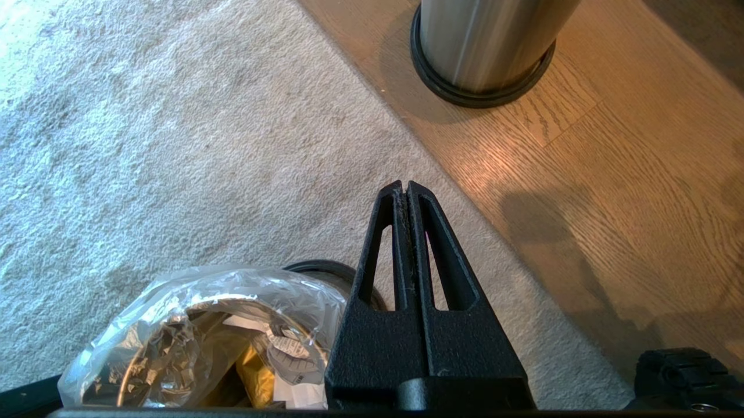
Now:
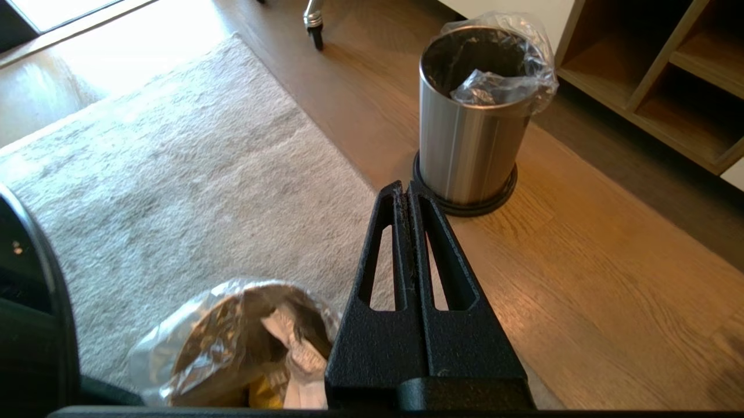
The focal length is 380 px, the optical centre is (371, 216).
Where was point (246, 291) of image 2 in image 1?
[192, 309]
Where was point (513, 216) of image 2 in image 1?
[544, 104]
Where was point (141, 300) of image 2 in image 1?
[91, 237]
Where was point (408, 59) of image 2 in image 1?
out of view
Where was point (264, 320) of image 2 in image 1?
[231, 319]
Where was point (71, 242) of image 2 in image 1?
out of view
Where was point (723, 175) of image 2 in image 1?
out of view
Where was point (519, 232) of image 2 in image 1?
[550, 127]
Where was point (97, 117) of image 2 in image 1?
out of view
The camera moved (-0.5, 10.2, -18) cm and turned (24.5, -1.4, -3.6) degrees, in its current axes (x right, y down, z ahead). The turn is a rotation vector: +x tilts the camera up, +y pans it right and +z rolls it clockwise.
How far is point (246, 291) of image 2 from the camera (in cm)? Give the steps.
In image 1: (192, 309)
Lens distortion: small
Without the rotation = (192, 309) rotated by (-24.5, 1.4, 3.6) degrees = (152, 497)
Disparity in y = 497 - 291 = 206 px
Pixels from centre = 497 - 216 = 281 px
Depth = (focal length * move down - pixels from centre * move ahead) / disparity = (380 * 10.2 - 281 * (-18)) / 206 = (3876 - (-5058)) / 206 = 8934 / 206 = 43.4 cm
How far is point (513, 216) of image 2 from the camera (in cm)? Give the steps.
In image 1: (544, 104)
Lens distortion: small
Without the rotation = (544, 104) rotated by (-24.5, 1.4, 3.6) degrees = (552, 281)
Disparity in y = 281 - 216 = 65 px
Pixels from centre = 281 - 216 = 65 px
Depth = (focal length * move down - pixels from centre * move ahead) / disparity = (380 * 10.2 - 65 * (-18)) / 65 = (3876 - (-1170)) / 65 = 5046 / 65 = 77.6 cm
